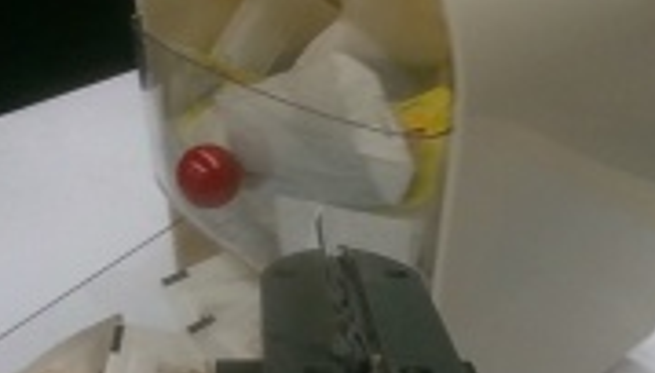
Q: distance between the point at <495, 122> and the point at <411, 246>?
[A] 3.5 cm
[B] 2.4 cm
A
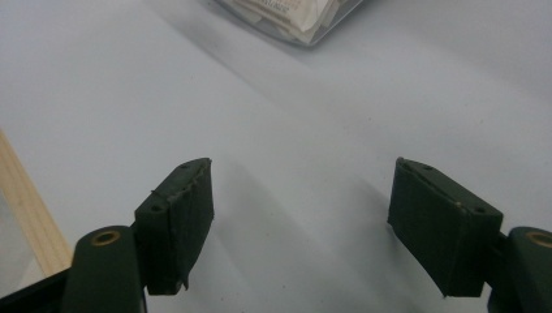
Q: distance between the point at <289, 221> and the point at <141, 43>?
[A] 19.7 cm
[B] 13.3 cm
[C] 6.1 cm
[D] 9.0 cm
B
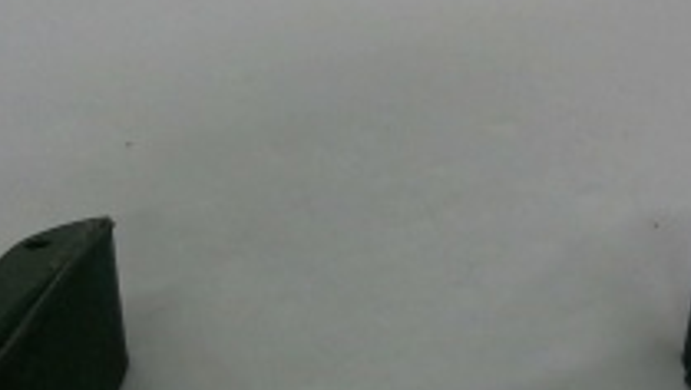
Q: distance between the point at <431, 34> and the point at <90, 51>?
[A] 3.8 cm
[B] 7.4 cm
B
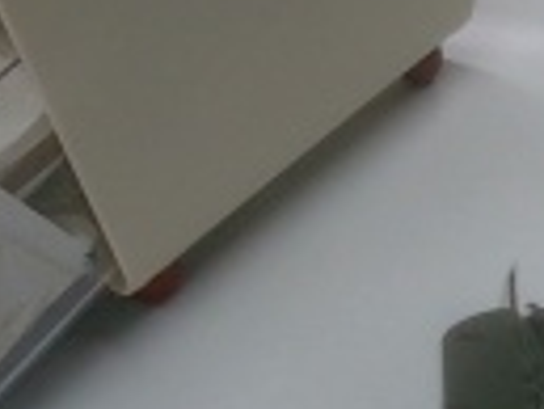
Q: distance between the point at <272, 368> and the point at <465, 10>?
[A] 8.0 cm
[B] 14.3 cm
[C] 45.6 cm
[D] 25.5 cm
B
